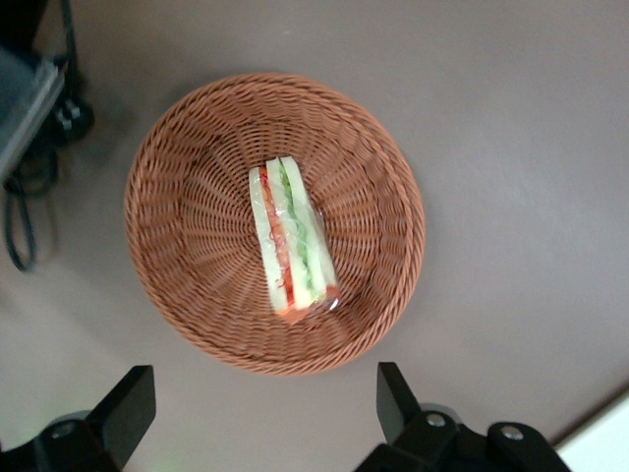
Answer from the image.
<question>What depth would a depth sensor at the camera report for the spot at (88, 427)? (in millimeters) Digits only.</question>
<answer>105</answer>
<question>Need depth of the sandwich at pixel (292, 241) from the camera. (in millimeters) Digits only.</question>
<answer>316</answer>
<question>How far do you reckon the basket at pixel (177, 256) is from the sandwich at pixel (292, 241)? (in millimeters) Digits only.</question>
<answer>174</answer>
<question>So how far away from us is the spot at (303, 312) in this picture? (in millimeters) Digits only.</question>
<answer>297</answer>
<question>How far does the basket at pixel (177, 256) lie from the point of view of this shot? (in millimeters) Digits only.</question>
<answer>424</answer>
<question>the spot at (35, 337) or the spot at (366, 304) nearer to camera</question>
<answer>spot at (366, 304)</answer>
